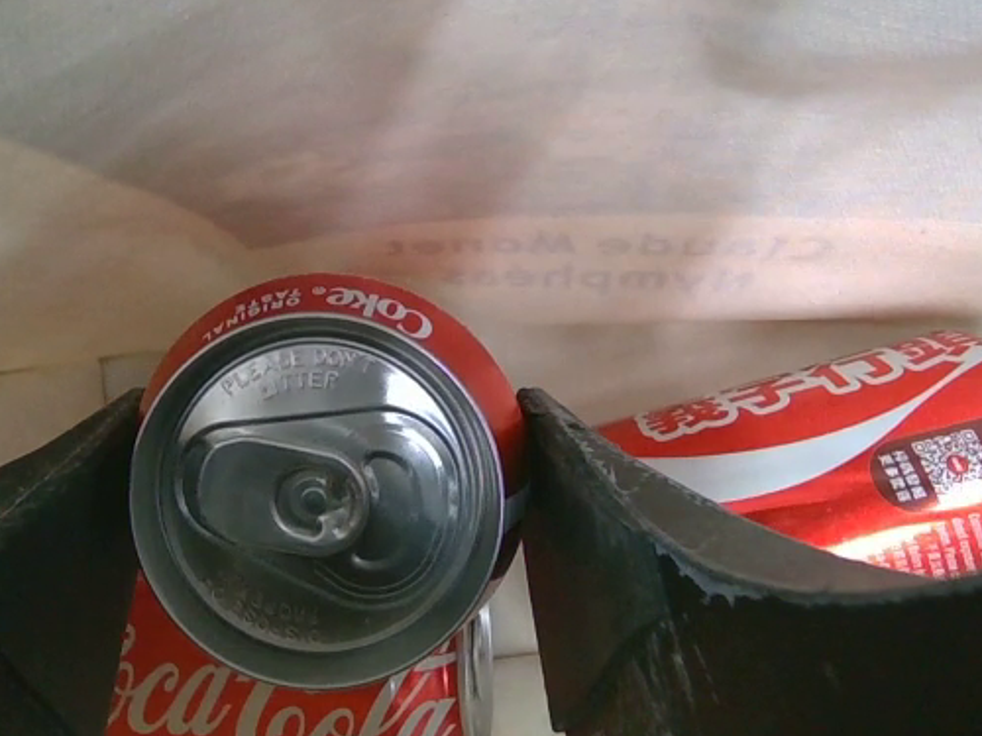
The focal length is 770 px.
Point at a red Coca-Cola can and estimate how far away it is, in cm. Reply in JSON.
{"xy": [863, 452], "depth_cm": 16.2}
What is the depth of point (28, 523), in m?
0.085
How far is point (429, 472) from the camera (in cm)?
11.1
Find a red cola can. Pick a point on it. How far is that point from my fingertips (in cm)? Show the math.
Where the fingertips would meet: at (338, 406), depth ≈ 14.8 cm
Red cola can: at (328, 458), depth ≈ 11.0 cm
Ahead = object depth - fingertip depth = 11.0 - 14.8 = -3.8 cm
Right of the fingertips ≈ 0.1 cm
Down from the fingertips ≈ 0.1 cm
Distance = √(ahead² + right² + down²) = √((-3.8)² + 0.1² + 0.1²) = 3.8 cm
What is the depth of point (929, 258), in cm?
17.8
